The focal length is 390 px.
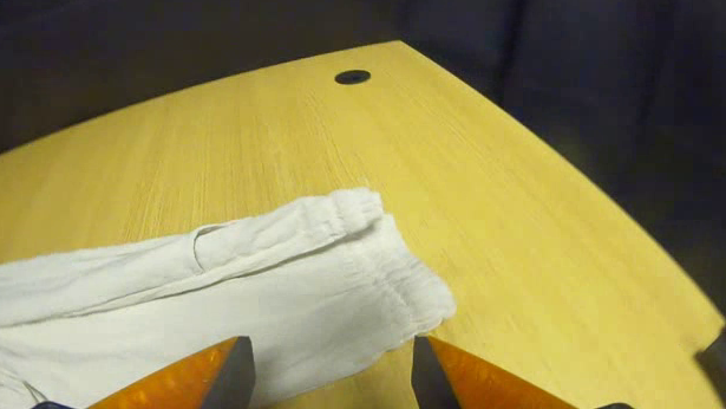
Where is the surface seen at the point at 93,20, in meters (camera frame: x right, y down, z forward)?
(-0.398, -0.306, 0.392)

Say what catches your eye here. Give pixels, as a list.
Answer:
- gathered elastic waist (346, 244)

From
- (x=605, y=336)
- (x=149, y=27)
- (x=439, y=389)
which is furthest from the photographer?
(x=149, y=27)

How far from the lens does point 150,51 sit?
46.9 cm

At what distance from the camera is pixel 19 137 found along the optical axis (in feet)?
1.509

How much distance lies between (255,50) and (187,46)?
4.35 inches

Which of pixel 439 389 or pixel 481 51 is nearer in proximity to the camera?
pixel 439 389

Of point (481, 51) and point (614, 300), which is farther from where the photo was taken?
point (481, 51)

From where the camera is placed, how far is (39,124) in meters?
0.465

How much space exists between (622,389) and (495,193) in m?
0.208

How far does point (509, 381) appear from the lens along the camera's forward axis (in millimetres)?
106

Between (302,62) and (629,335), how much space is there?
1.921 ft

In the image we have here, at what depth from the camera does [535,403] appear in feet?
0.296

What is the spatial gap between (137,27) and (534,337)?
63.3cm

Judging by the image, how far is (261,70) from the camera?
558 mm

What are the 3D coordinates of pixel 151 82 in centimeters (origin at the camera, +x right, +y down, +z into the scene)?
(-33.8, -22.0, 50.8)

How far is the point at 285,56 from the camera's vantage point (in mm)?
559

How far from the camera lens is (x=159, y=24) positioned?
442 millimetres
